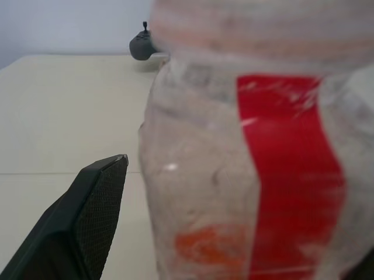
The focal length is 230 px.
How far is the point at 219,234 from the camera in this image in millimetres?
131

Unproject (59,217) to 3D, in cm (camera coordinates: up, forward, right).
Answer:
(-2.0, 5.9, -3.3)

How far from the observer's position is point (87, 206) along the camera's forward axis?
63 mm

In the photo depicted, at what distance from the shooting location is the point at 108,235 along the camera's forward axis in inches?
2.99

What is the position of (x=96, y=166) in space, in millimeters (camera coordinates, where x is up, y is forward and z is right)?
(-9, 78, -31)

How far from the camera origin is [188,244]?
12.8 cm

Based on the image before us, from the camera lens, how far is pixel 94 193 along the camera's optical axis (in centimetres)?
6.8

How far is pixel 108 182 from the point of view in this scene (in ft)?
0.26

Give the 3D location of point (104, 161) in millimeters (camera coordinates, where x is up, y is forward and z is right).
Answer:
(-7, 86, -31)

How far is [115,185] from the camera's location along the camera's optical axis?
0.281 feet

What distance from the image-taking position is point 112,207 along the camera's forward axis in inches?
3.19

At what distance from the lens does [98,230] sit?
0.228 feet
